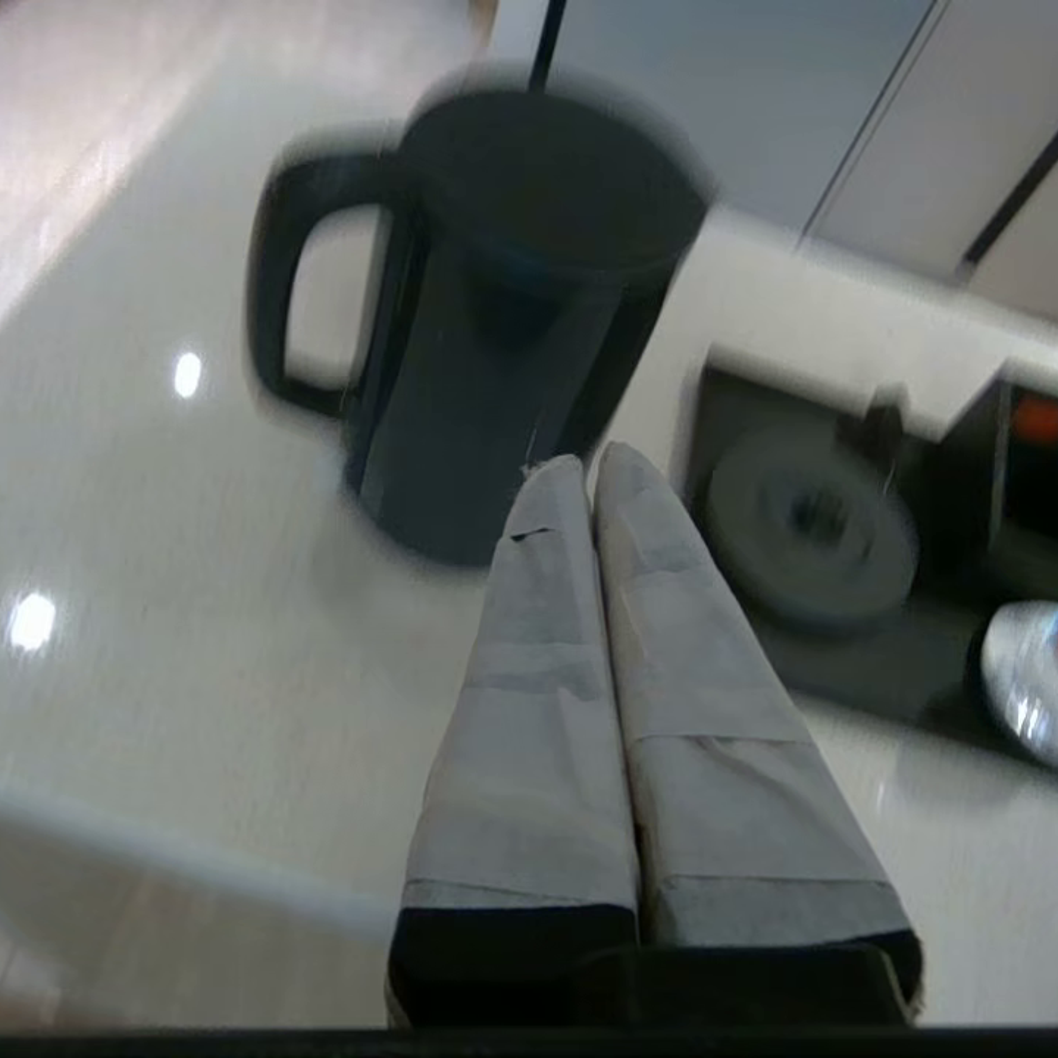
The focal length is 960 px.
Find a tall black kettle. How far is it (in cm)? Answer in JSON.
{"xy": [542, 207], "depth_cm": 38.6}
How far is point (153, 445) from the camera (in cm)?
55.3
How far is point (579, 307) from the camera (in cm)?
38.6
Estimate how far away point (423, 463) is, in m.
0.483
